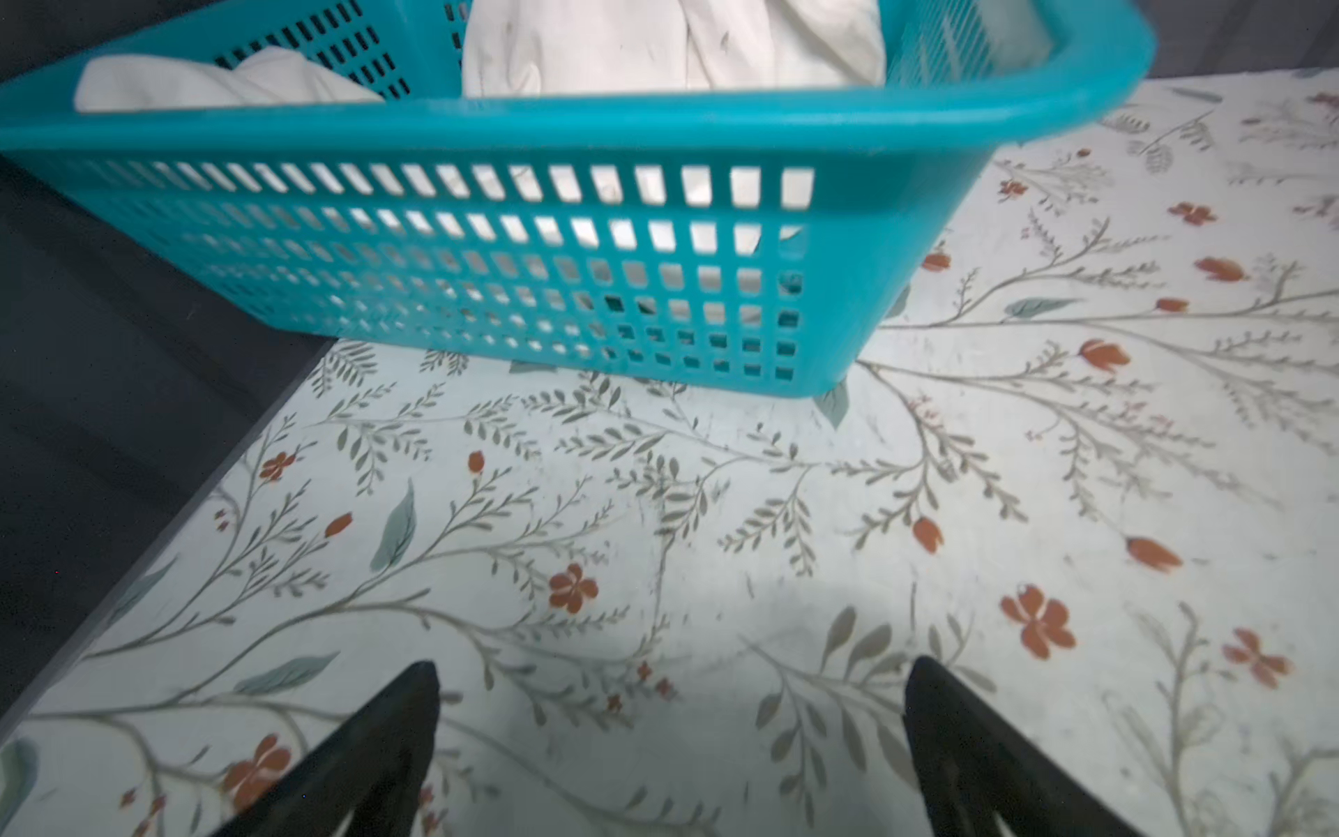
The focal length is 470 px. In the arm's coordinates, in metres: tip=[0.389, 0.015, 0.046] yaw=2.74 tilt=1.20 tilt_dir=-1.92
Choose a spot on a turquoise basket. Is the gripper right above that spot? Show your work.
Turquoise basket: pixel (508, 254)
Where the gripper would land: (683, 726)
Offset right in the image ~ -0.040 m
Offset up in the image ~ 0.099 m
Image right, in the arm's axes = (cos(yaw), sin(yaw)) = (cos(2.74), sin(2.74)) = (-0.920, 0.391)
Image up, in the arm's axes = (-sin(yaw), cos(yaw)) = (-0.391, -0.920)
Move = offset right * image right + offset up * image up = -0.040 * (-0.920, 0.391) + 0.099 * (-0.391, -0.920) = (-0.002, -0.107) m
Target = tip + move = (0.389, 0.015) + (-0.002, -0.107) = (0.387, -0.092) m
Length of the move = sqrt((-0.002)**2 + (-0.107)**2) = 0.107 m
Lined up (within 0.02 m)? 0.107 >= 0.02, so no
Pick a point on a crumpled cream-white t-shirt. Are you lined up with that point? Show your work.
Crumpled cream-white t-shirt: pixel (651, 44)
Where the gripper would land: (683, 726)
Offset right in the image ~ -0.001 m
Offset up in the image ~ 0.302 m
Image right, in the arm's axes = (cos(yaw), sin(yaw)) = (cos(2.74), sin(2.74)) = (-0.920, 0.391)
Image up, in the arm's axes = (-sin(yaw), cos(yaw)) = (-0.391, -0.920)
Move = offset right * image right + offset up * image up = -0.001 * (-0.920, 0.391) + 0.302 * (-0.391, -0.920) = (-0.117, -0.278) m
Target = tip + move = (0.389, 0.015) + (-0.117, -0.278) = (0.272, -0.263) m
Length of the move = sqrt((-0.117)**2 + (-0.278)**2) = 0.302 m
Lined up (within 0.02 m)? 0.302 >= 0.02, so no
